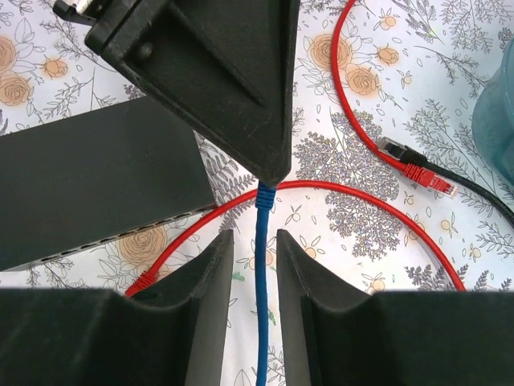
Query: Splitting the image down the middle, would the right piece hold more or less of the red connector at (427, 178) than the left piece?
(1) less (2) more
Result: 2
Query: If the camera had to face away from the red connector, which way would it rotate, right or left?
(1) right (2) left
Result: 2
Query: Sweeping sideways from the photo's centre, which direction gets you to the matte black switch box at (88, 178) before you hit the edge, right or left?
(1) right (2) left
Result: 2
